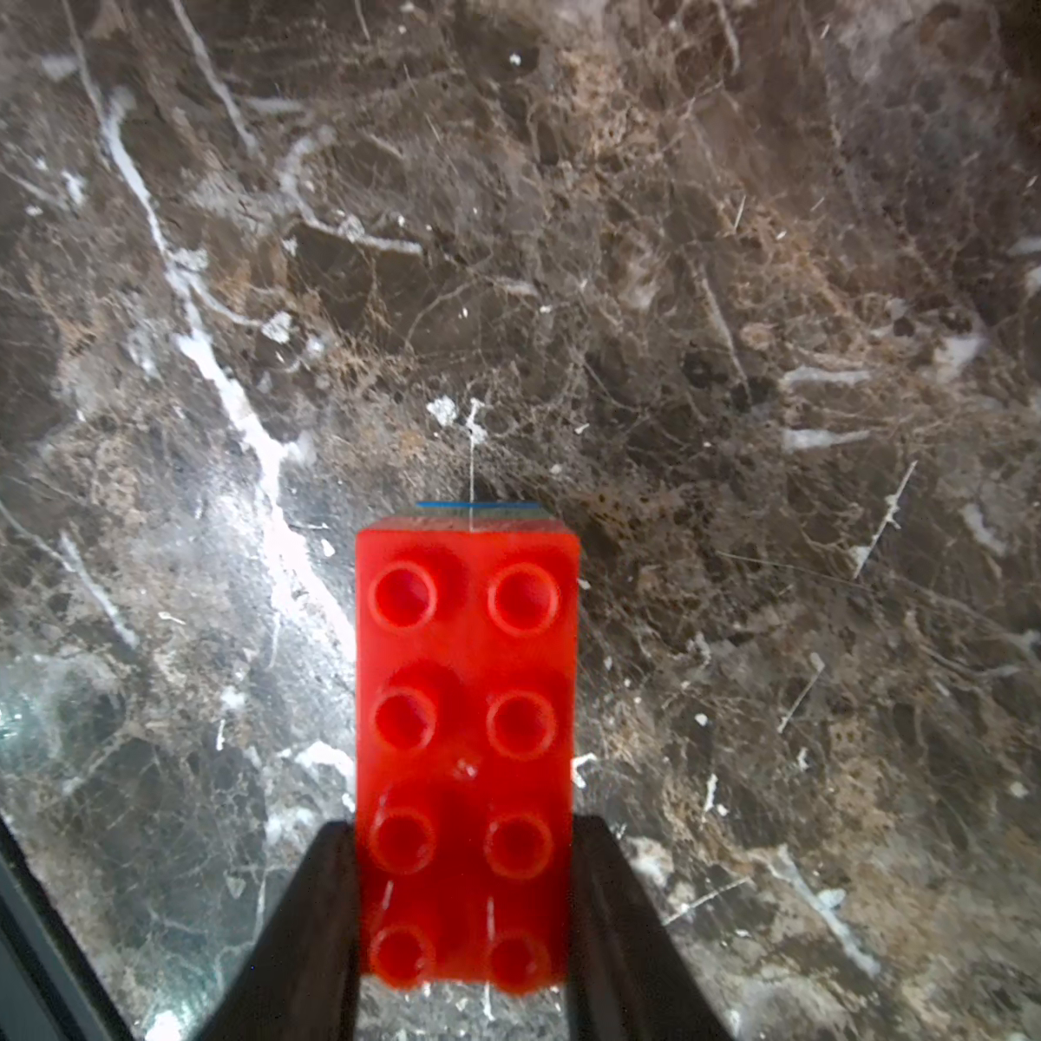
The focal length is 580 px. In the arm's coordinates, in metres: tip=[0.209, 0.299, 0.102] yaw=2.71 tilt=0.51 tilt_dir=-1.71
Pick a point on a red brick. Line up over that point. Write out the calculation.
Red brick: at (467, 703)
Where the gripper would land: (467, 850)
Error right in the image ≈ 0.001 m
Error up in the image ≈ 0.026 m
Image right, in the arm's axes = (cos(yaw), sin(yaw)) = (cos(2.71), sin(2.71)) = (-0.908, 0.418)
Image up, in the arm's axes = (-sin(yaw), cos(yaw)) = (-0.418, -0.908)
Move = error right × image right + error up × image up = 0.001 × (-0.908, 0.418) + 0.026 × (-0.418, -0.908) = (-0.012, -0.023) m
Goal = tip + move = (0.209, 0.299) + (-0.012, -0.023) = (0.197, 0.276) m
Length of the move = √((-0.012)² + (-0.023)²) = 0.026 m
Lined up already (within 0.02 m)? 0.026 ≥ 0.02, so no
